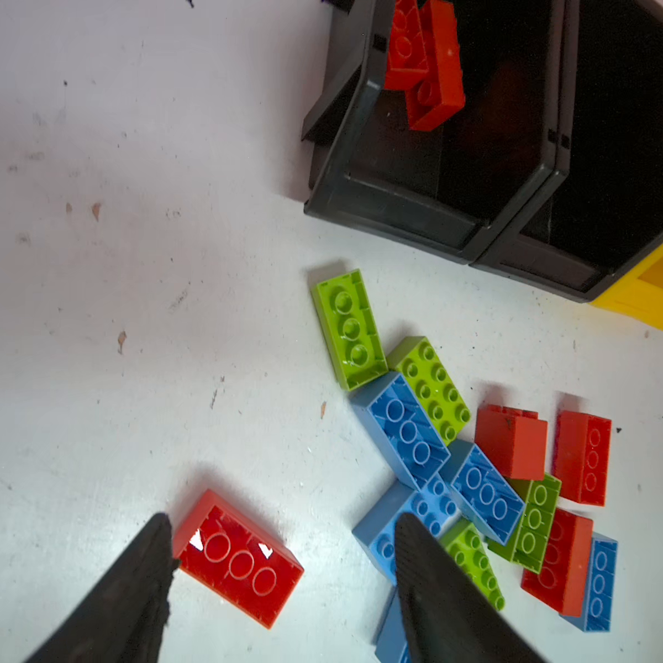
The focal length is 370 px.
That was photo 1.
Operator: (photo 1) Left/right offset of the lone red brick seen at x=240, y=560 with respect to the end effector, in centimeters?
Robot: 2.0 cm to the left.
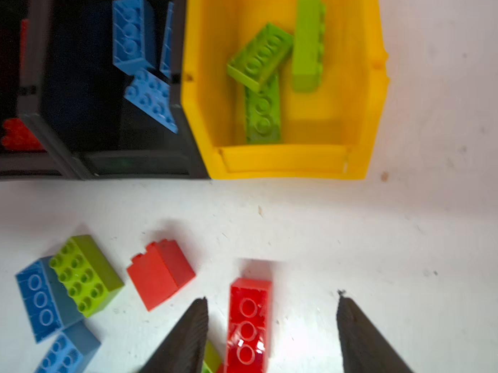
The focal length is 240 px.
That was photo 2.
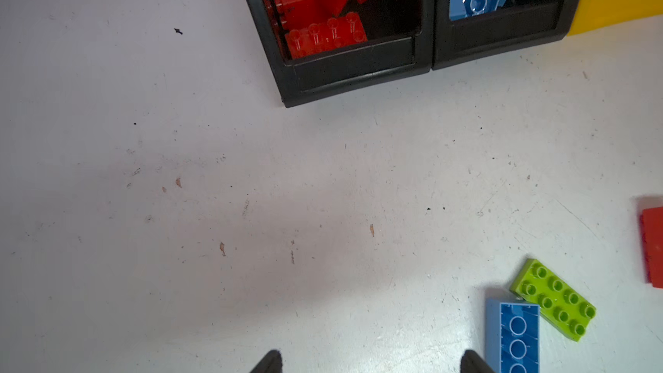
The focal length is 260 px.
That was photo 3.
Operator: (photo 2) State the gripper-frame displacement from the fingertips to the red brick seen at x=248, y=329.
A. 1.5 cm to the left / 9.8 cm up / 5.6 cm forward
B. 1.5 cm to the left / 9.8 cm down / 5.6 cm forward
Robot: B
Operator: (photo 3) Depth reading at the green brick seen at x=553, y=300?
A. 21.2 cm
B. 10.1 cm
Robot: A
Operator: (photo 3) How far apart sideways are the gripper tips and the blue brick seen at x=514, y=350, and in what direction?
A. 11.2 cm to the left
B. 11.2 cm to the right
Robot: B
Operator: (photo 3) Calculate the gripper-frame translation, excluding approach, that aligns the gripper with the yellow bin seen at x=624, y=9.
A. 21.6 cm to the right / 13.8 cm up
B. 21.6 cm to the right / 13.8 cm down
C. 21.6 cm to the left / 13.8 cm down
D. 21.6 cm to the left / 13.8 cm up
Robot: A
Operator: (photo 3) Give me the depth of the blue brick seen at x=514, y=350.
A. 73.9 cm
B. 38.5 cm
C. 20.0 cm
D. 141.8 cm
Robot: C
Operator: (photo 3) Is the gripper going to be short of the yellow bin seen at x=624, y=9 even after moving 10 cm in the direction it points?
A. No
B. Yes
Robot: B
